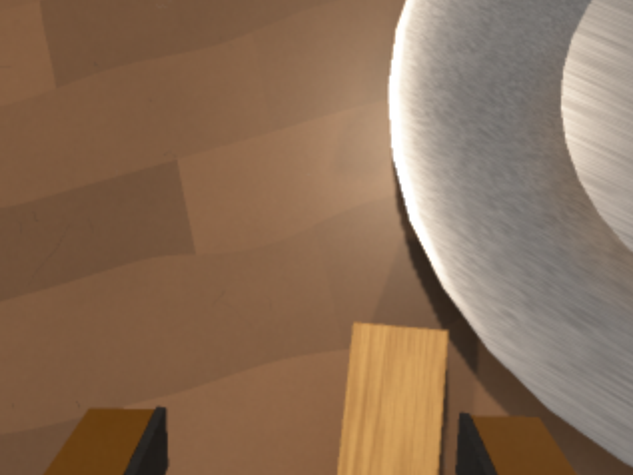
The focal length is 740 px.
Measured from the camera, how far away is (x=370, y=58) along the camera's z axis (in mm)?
256

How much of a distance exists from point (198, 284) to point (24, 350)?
0.205 feet

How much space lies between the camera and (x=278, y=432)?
0.221 m

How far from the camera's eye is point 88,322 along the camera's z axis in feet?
0.792

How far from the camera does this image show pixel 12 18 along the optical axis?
28.5cm

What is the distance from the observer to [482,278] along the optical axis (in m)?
0.211

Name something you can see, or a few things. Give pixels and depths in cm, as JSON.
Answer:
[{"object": "block", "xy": [388, 460], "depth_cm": 18.4}]

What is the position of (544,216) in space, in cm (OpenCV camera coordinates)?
(6.7, -0.6, 22.1)

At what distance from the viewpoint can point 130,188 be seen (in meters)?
0.255

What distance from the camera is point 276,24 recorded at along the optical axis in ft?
0.874

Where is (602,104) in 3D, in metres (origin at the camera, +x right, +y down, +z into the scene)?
(0.088, -0.041, 0.235)

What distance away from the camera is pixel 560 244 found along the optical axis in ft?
0.713
